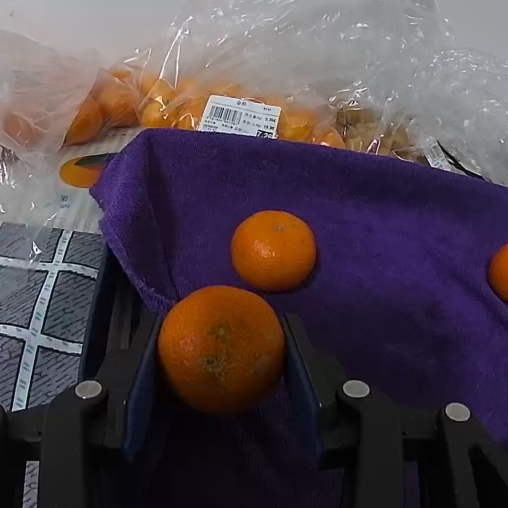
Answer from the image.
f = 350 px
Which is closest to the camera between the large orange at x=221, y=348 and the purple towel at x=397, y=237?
the large orange
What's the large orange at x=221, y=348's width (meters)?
0.036 m
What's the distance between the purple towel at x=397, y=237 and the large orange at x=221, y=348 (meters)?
0.168 m
